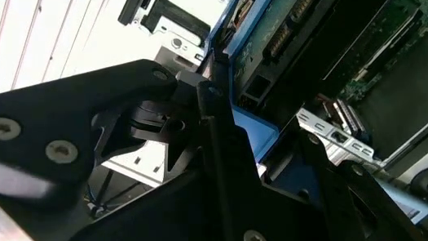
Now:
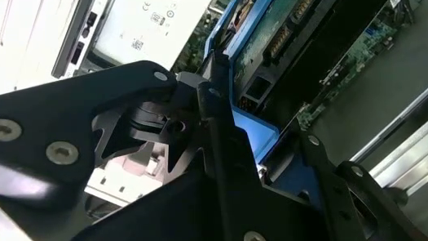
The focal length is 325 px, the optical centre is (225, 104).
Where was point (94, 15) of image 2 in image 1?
out of view
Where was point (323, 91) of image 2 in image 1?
[379, 59]
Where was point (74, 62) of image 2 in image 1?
[144, 6]
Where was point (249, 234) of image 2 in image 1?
on the gripper
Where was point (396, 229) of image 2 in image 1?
on the gripper
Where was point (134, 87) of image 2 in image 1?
on the gripper
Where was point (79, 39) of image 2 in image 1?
out of view
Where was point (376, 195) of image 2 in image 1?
on the gripper
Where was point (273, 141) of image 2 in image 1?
moved
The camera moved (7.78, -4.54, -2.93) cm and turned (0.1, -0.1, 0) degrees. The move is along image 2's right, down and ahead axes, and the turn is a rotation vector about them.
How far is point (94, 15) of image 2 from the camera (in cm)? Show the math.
In image 1: out of view, so can't triangulate
Estimated depth ~ 29.6 cm
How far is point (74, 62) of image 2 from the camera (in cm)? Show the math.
In image 1: (144, 6)
Lens distortion: small
Without the rotation = (144, 6) rotated by (-0.1, 0.1, 0) degrees = (145, 7)
Parallax in x = 145 - 74 = 71 px
Pixels from centre = 145 - 225 = -80 px
Depth = (focal length * move right - pixels from centre * move ahead) / parallax = (325 * 7.78 - (-80) * (-2.93)) / 71 = (2528.5 - 234.4) / 71 = 2294.1 / 71 = 32.3 cm
